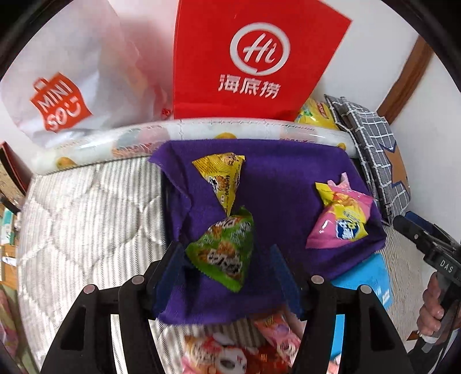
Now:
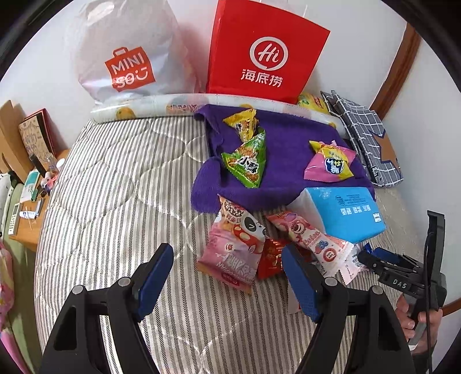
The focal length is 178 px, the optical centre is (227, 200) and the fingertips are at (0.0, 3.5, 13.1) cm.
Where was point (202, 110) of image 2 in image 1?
[158, 156]
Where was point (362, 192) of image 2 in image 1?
[375, 269]
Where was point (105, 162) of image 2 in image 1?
[54, 243]
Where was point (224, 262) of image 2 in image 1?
out of view
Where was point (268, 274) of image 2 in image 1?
out of view
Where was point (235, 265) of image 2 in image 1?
out of view
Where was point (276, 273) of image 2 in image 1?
out of view
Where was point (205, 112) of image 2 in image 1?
[162, 161]
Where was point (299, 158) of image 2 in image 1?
[301, 212]
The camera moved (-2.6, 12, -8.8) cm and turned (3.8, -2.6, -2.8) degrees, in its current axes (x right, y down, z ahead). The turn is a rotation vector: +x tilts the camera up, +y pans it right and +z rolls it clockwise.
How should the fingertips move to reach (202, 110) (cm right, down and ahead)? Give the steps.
In image 1: (158, 156)
Lens distortion: too large to triangulate
Depth by eye ≈ 28.9 cm
Right of the camera ≈ -4.5 cm
Down from the camera ≈ -16.2 cm
Offset = (right, down, depth) - fingertips = (-4.5, -16.2, 28.9) - (0.0, 3.5, 13.1) = (-4.5, -19.7, 15.8) cm
Between the fingers? no
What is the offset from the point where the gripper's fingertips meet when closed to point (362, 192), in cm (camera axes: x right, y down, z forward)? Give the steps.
In image 1: (375, 269)
Lens distortion: too large to triangulate
Depth by eye ≈ 22.5 cm
Right of the camera ≈ 21.7 cm
Down from the camera ≈ -1.2 cm
Offset = (right, down, depth) - fingertips = (21.7, -1.2, 22.5) - (0.0, 3.5, 13.1) = (21.7, -4.7, 9.4) cm
Between the fingers? no
